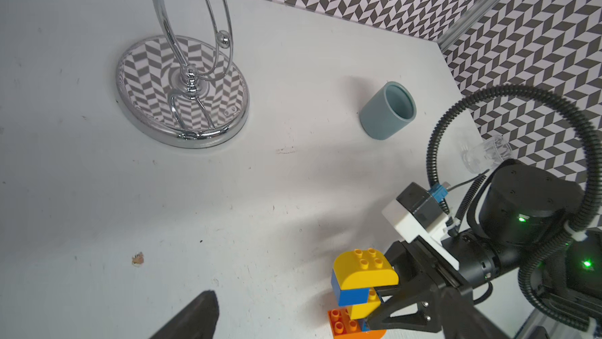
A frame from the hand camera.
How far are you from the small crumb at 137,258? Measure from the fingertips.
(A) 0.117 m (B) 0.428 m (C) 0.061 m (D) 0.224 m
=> D
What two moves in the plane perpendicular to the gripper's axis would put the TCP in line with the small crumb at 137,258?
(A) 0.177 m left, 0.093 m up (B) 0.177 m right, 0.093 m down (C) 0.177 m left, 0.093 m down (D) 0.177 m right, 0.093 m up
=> C
